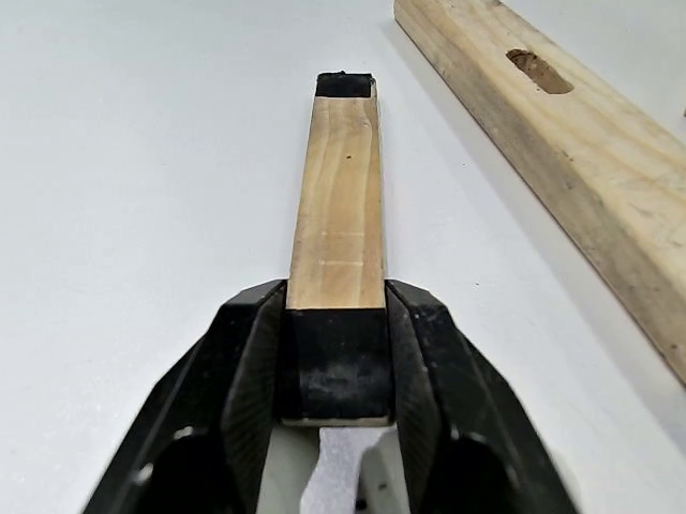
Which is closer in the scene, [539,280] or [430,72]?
[539,280]

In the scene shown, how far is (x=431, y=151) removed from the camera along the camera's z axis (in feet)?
0.480

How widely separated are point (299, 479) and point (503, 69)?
17.4cm

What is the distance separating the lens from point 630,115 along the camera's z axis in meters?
0.121

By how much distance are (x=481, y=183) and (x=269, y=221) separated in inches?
3.48

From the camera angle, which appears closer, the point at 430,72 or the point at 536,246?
the point at 536,246

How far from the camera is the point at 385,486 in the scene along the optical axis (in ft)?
0.279

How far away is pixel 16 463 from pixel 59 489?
0.050 feet

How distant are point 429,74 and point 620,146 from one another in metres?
0.106

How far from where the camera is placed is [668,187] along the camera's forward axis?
10.0 centimetres

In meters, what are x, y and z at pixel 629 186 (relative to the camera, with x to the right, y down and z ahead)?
(0.089, -0.027, 0.101)

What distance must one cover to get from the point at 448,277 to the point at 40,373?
0.432 ft

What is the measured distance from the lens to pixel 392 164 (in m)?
0.143

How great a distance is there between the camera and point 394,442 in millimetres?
89

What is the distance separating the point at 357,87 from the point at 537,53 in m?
0.084

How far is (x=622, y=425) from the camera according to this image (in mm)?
88

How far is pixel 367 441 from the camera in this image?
91mm

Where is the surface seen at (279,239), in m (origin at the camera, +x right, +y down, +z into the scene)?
(-0.025, -0.013, 0.123)

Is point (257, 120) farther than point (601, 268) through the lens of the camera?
Yes

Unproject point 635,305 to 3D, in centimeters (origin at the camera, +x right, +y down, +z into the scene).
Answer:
(8.9, 1.0, 10.0)

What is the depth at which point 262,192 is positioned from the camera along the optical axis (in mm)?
134
